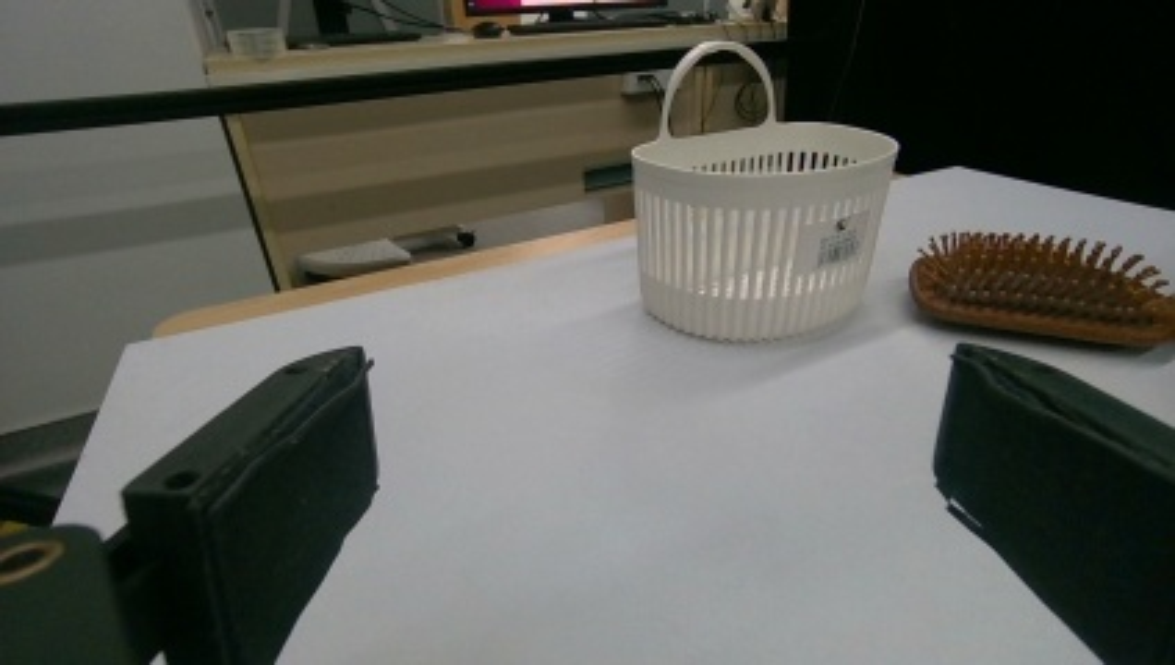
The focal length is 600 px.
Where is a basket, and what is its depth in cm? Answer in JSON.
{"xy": [760, 198], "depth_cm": 30.3}
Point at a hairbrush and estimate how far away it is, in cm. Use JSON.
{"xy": [1035, 284], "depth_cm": 34.1}
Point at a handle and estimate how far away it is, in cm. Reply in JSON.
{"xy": [710, 48], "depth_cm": 36.7}
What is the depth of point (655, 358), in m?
0.344
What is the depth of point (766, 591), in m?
0.204
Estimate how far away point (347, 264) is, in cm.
192.4
